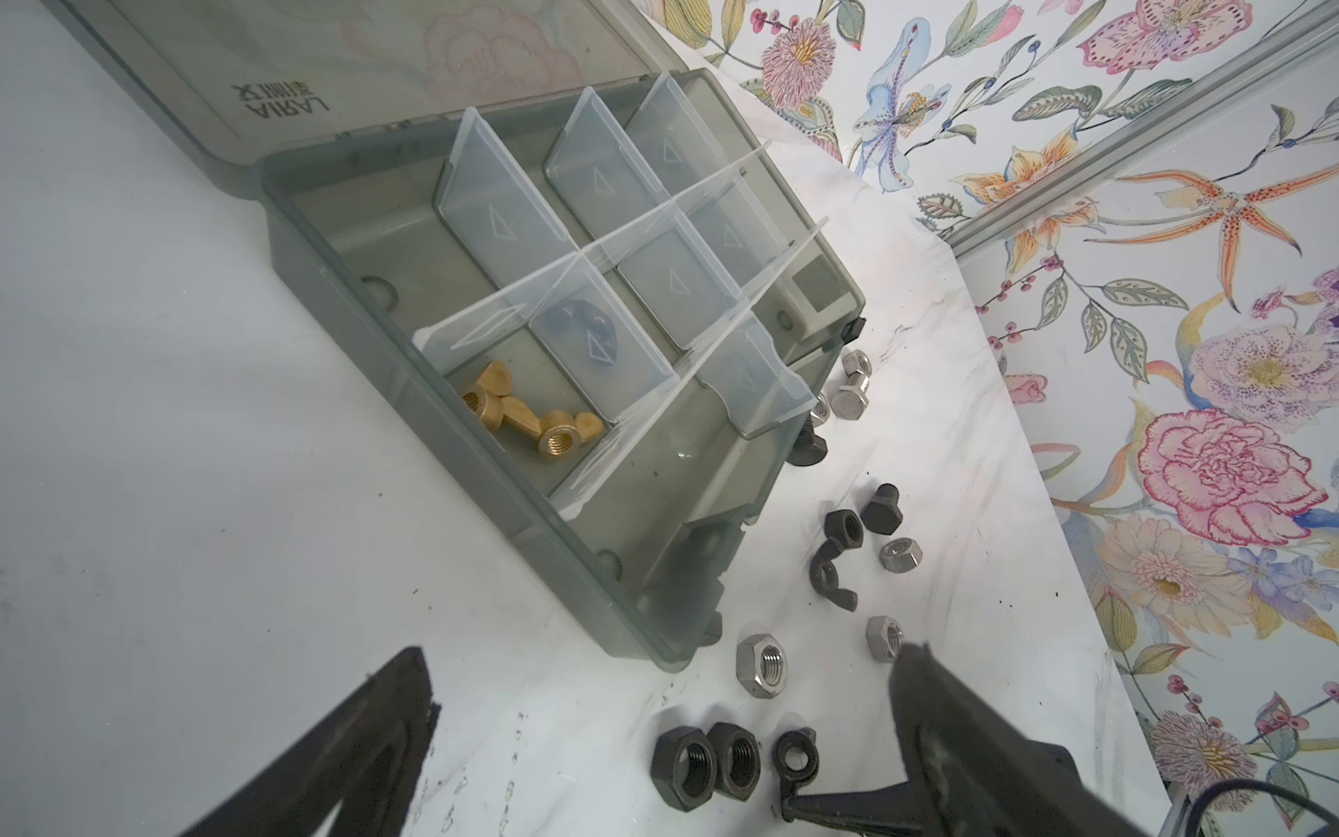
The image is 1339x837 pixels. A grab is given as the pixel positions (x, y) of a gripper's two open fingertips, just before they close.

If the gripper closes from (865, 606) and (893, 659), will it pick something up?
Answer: Yes

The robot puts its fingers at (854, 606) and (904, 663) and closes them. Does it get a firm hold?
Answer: Yes

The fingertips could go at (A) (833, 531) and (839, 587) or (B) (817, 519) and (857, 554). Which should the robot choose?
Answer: B

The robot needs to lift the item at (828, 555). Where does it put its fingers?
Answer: [[830, 497], [842, 628]]

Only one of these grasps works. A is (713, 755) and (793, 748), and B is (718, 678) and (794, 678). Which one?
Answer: B

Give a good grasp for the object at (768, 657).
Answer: [[755, 612], [761, 725]]

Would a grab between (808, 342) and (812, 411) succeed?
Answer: No

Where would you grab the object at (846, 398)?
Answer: [[841, 374], [847, 441]]

